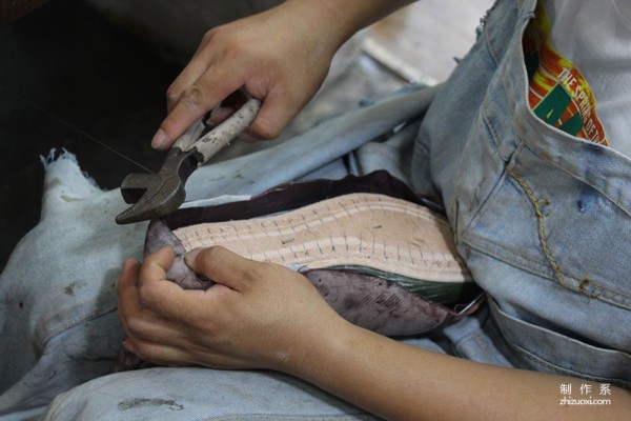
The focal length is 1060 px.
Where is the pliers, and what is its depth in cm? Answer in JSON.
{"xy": [180, 166], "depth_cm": 92.1}
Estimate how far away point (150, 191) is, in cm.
89.5
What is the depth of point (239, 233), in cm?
94.1
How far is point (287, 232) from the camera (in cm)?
95.1
